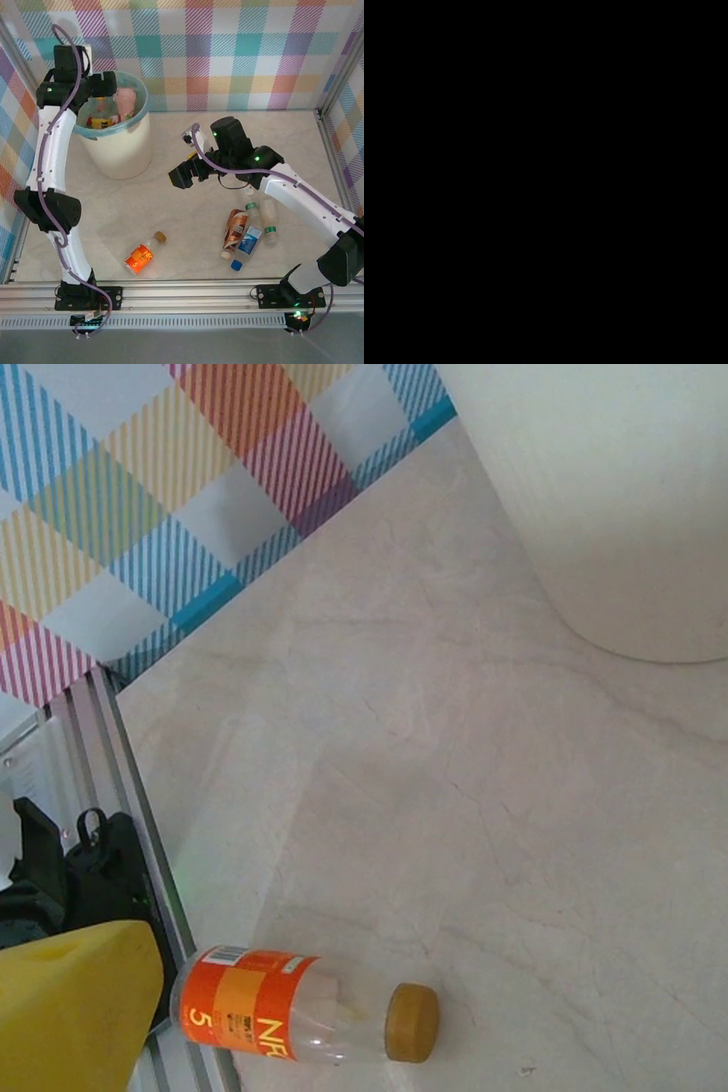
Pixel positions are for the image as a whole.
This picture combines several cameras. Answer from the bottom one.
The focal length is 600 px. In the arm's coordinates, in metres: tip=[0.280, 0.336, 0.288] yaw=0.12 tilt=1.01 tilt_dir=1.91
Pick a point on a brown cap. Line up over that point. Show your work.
Brown cap: pixel (413, 1024)
Going straight down, the gripper lands at: (625, 1034)
Offset right in the image ≈ -0.108 m
Offset up in the image ≈ 0.006 m
Image right, in the arm's axes = (cos(yaw), sin(yaw)) = (cos(0.12), sin(0.12)) = (0.993, 0.120)
Image up, in the arm's axes = (-sin(yaw), cos(yaw)) = (-0.120, 0.993)
Move = offset right × image right + offset up × image up = -0.108 × (0.993, 0.120) + 0.006 × (-0.120, 0.993) = (-0.108, -0.007) m
Goal = tip + move = (0.280, 0.336) + (-0.108, -0.007) = (0.172, 0.329) m
Distance to move = √((-0.108)² + (-0.007)²) = 0.108 m
Lined up before moving (within 0.02 m)? 0.108 ≥ 0.02, so no
